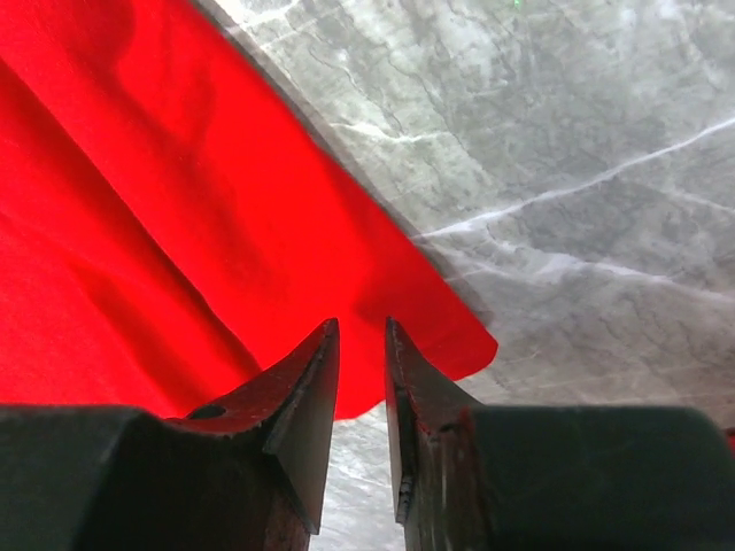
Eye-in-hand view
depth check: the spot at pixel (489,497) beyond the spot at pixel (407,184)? No
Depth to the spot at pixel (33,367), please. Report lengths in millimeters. 216
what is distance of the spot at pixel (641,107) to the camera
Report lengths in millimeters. 119
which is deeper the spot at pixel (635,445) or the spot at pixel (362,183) spot at pixel (362,183)
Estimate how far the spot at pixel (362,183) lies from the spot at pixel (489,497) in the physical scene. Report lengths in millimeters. 118
